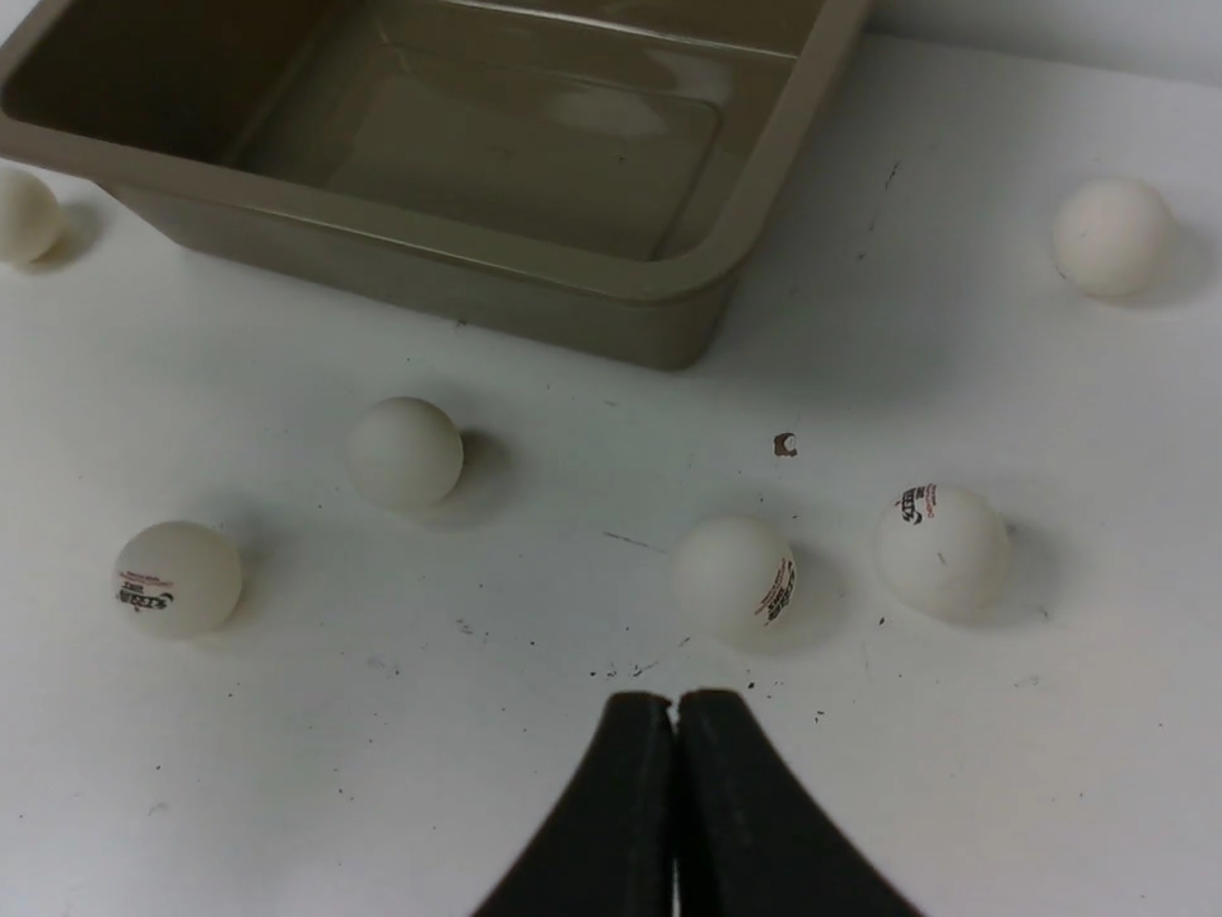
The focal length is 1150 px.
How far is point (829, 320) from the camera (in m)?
0.427
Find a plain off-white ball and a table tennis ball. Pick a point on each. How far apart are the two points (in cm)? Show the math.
Plain off-white ball: pixel (407, 456), depth ≈ 38.4 cm
Table tennis ball: pixel (181, 558), depth ≈ 37.9 cm
Difference in the image plane ≈ 8.0 cm
Depth difference = 38.4 − 37.9 = 0.5 cm
Total distance = √(difference in the image plane² + depth difference²) = √(8.0² + 0.5²) = 8.0 cm
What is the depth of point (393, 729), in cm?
37.3
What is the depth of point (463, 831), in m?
0.354
